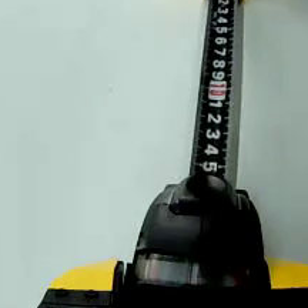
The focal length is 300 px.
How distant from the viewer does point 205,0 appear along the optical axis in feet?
0.71

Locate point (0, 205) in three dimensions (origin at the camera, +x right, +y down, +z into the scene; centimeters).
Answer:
(-11.2, 4.0, 19.6)

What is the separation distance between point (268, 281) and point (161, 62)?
164 mm

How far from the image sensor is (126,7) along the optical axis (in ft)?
0.76

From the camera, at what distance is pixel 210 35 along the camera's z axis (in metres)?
0.20

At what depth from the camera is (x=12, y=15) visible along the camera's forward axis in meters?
0.26

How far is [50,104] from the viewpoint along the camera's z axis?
21.3cm

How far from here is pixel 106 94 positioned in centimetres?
20.6

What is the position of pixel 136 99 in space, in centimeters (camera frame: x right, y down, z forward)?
(-1.2, -3.7, 20.1)

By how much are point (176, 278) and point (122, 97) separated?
145 millimetres

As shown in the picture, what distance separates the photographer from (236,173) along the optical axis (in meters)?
0.17

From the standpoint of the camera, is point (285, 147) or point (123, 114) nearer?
point (285, 147)

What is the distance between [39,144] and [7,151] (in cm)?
2.9

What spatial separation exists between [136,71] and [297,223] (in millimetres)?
146

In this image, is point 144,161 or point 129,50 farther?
point 129,50

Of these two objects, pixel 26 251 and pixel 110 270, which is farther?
pixel 26 251

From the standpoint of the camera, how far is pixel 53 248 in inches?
7.10

